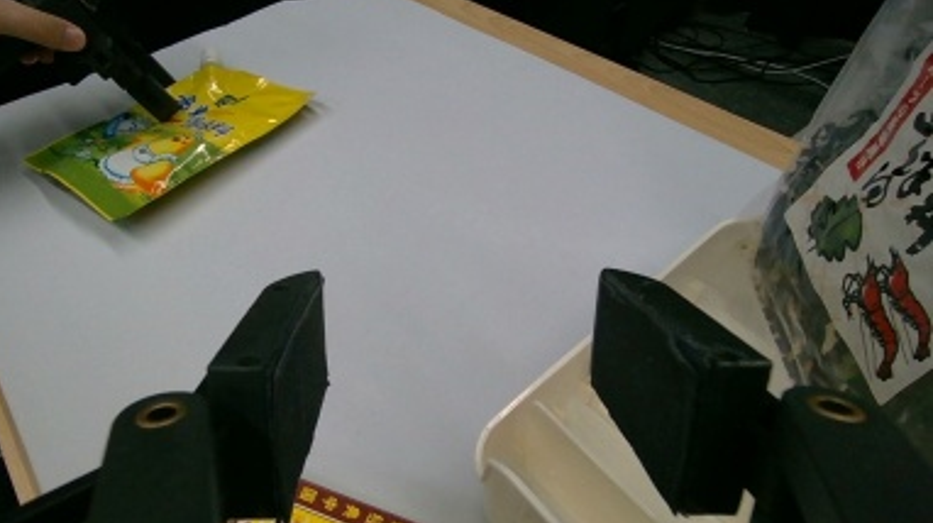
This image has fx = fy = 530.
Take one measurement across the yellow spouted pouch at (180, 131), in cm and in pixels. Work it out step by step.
True span ≈ 19.9 cm
Opposite edges: (69, 190), (273, 83)
Span in pixels = √((273 - 69)² + (190 - 83)²) = 230 px
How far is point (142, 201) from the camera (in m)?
0.384
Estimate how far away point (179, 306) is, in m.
0.340
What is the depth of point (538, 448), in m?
0.242
